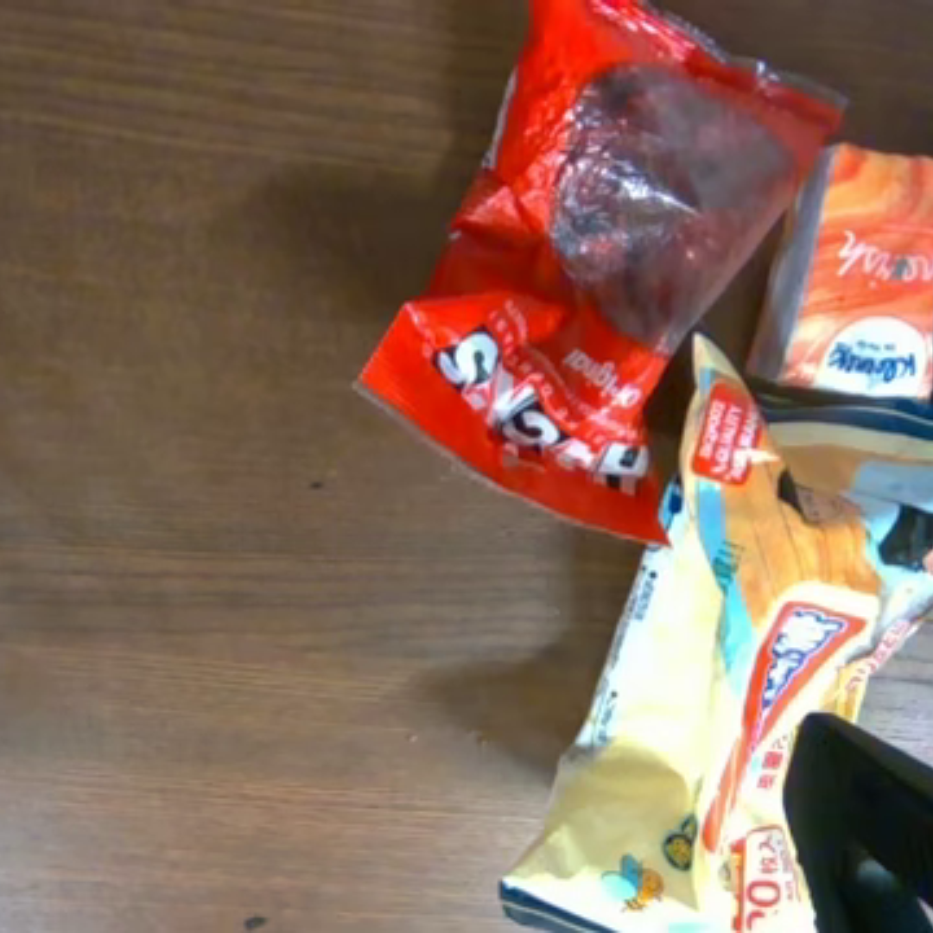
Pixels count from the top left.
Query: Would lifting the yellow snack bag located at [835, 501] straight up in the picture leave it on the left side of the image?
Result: No.
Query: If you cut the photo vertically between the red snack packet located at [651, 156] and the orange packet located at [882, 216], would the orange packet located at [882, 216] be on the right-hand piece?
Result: Yes.
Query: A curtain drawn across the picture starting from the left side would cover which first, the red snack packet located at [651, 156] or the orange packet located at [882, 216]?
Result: The red snack packet.
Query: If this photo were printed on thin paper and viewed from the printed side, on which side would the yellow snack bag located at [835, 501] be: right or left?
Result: Right.
